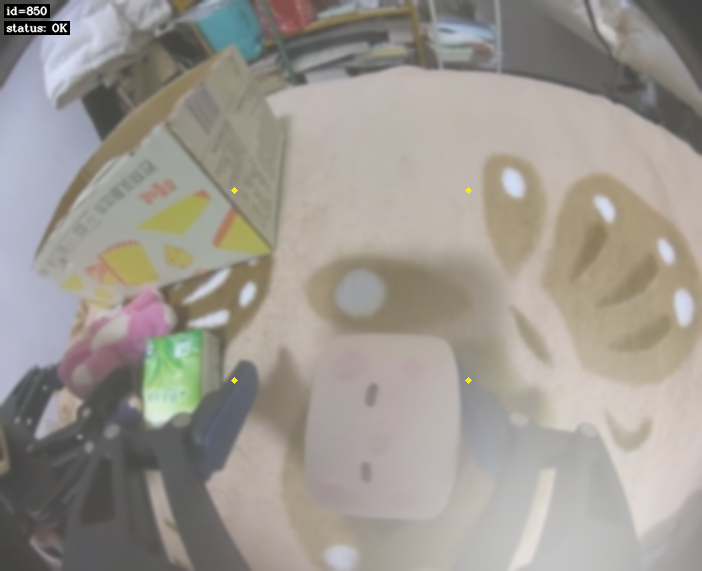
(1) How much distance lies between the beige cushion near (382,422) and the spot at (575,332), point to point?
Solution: 11.7 cm
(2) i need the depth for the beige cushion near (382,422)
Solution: 7.7 cm
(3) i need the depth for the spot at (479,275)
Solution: 13.4 cm
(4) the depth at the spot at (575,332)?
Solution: 10.7 cm
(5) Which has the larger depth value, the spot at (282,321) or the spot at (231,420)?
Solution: the spot at (282,321)
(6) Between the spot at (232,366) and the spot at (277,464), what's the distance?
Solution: 6.6 cm
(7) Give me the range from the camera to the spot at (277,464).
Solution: 12.5 cm
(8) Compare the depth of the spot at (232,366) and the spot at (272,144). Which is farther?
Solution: the spot at (272,144)
